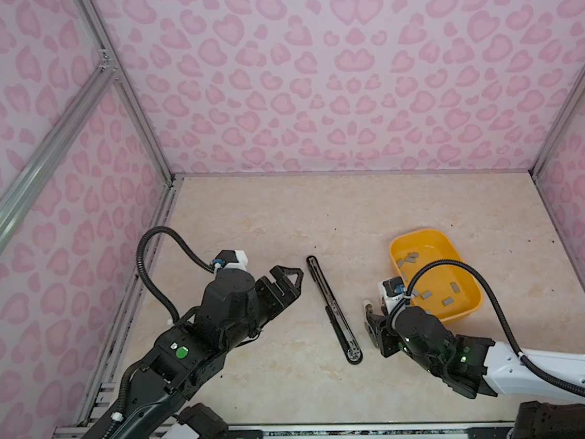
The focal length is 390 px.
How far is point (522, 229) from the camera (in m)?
1.096
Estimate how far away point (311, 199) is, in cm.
118.0
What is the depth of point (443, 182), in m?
1.219
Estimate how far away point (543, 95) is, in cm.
106.4
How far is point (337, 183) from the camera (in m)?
1.215
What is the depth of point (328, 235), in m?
1.082
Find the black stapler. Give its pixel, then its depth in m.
(351, 350), 0.853 m
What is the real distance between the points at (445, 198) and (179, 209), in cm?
80.7
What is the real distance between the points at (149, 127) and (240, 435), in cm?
84.2
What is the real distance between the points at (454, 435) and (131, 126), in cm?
110.2
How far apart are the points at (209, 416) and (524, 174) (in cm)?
111.7
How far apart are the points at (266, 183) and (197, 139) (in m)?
0.245
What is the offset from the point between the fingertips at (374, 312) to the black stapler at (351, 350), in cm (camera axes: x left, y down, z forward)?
4.9, 8.9, 2.1
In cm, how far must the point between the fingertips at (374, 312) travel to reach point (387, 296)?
11.6
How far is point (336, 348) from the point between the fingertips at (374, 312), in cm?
13.3
